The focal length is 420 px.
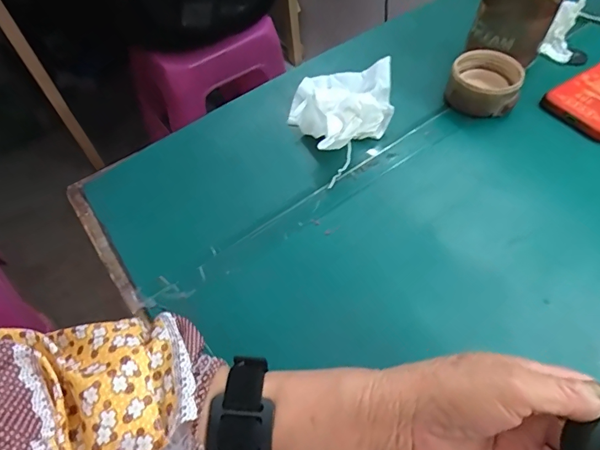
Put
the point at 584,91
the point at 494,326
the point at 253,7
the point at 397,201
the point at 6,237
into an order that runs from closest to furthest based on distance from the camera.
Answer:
the point at 494,326 → the point at 397,201 → the point at 584,91 → the point at 253,7 → the point at 6,237

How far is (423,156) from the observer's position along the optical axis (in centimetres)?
42.4

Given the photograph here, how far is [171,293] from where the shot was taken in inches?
13.45

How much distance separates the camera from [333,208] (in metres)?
0.39

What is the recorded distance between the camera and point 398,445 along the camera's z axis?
0.745ft

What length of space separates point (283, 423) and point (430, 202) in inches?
9.61

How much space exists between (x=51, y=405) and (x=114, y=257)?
0.17 meters

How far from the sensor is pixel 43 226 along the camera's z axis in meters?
1.13

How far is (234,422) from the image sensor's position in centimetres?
22.7

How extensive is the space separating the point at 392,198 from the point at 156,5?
68.3 cm

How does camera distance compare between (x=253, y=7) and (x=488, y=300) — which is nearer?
(x=488, y=300)

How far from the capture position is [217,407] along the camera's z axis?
0.761 ft

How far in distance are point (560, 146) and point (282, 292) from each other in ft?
1.00

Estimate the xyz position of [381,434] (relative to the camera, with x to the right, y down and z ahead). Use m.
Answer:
(0.042, 0.110, 0.227)

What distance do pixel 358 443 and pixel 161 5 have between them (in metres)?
0.85

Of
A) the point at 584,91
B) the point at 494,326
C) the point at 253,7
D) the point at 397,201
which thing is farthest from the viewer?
the point at 253,7

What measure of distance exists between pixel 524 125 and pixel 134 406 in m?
0.44

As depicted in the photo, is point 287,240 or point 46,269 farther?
point 46,269

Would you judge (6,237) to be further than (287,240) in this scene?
Yes

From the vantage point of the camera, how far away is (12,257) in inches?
43.57

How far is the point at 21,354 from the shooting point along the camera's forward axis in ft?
0.69

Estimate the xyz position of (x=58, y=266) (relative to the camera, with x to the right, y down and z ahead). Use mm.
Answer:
(-684, 118, 1151)

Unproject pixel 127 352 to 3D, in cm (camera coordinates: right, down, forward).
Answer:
(-9.7, 7.2, 23.2)
